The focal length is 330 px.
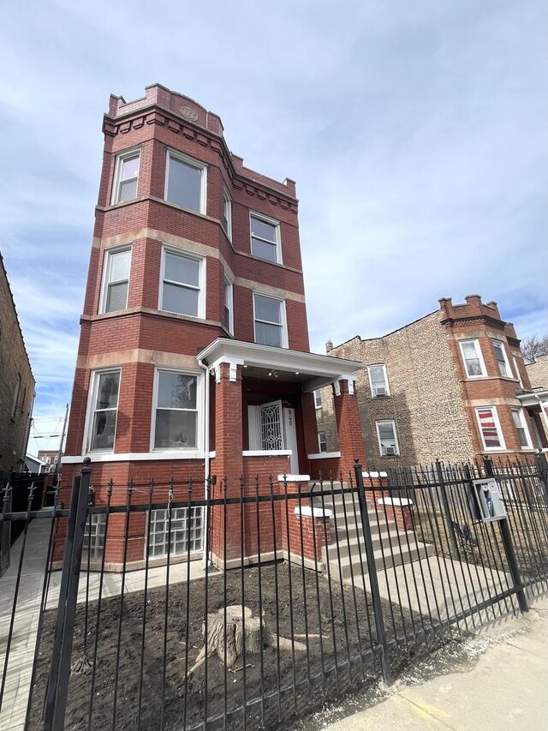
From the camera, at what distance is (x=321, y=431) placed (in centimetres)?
2211

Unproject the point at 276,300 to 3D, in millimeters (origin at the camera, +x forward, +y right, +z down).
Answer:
(11453, 103, -2246)

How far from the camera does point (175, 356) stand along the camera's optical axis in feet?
26.6

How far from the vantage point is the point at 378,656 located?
128 inches

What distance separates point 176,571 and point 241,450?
245cm

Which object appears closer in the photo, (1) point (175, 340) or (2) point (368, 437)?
(1) point (175, 340)

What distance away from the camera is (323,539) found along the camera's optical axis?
19.3ft

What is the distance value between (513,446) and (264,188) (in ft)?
50.1

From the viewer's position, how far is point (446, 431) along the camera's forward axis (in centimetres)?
1659

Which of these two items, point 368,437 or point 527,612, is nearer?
point 527,612

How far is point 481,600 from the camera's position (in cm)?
446

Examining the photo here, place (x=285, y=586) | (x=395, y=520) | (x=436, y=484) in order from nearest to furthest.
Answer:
1. (x=436, y=484)
2. (x=285, y=586)
3. (x=395, y=520)

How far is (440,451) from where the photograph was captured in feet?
54.7

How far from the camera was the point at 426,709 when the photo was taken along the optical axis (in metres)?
2.67

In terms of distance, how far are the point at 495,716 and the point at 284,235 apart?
1267 cm

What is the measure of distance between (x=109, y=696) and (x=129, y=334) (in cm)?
657

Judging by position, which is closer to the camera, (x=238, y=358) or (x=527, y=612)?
(x=527, y=612)

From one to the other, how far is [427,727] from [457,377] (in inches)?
642

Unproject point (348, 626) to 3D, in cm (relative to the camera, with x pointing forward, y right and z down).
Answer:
(393, 89, 310)

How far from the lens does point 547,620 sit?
13.5 ft

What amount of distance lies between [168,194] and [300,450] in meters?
8.40

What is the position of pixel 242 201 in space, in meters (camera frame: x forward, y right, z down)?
(12.09, -1.14, -5.96)

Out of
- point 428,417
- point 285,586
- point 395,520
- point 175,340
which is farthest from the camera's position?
point 428,417
